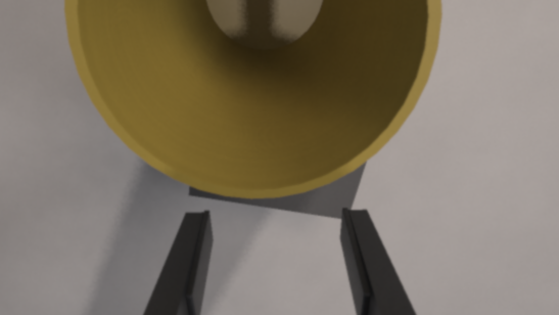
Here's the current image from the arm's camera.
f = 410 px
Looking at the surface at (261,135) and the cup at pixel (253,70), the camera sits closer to the surface at (261,135).
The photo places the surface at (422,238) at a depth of 26.9 cm.
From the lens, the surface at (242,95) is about 16.3 cm away.
